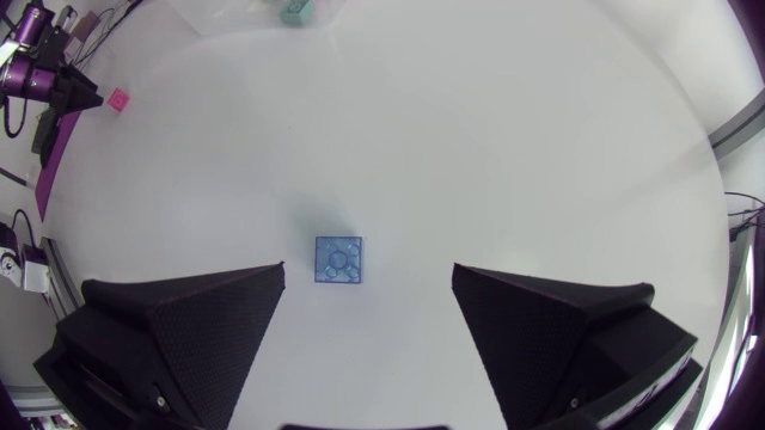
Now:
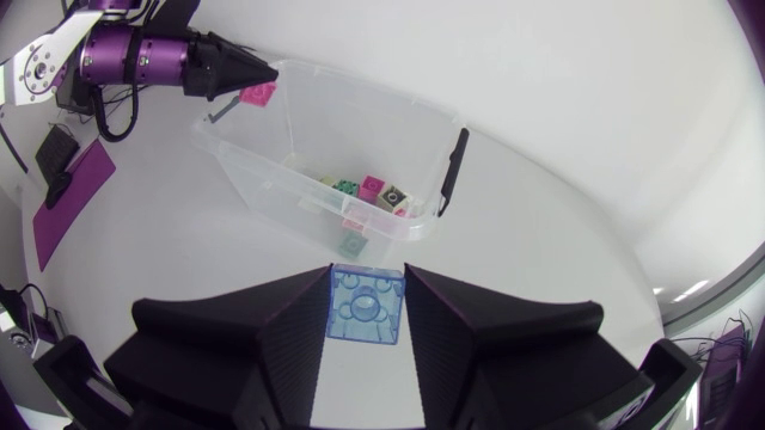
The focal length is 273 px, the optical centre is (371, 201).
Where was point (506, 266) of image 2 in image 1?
[491, 14]
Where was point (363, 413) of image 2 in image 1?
[321, 187]
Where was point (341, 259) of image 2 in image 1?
[286, 32]
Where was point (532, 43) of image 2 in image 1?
out of view
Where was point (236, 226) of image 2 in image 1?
[187, 54]
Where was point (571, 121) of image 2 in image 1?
out of view
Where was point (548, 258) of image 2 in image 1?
[546, 17]
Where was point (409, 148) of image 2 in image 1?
out of view
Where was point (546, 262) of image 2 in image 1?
[545, 19]
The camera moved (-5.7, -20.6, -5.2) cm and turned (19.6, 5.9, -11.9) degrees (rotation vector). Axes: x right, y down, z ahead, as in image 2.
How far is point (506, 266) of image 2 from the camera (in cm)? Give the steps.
Same point in image 1: (491, 14)
Lens distortion: too large to triangulate
Depth ≈ 38.8 cm
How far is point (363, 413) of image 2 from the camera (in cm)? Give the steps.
Same point in image 1: (321, 187)
Lens distortion: too large to triangulate
Depth ≈ 25.4 cm
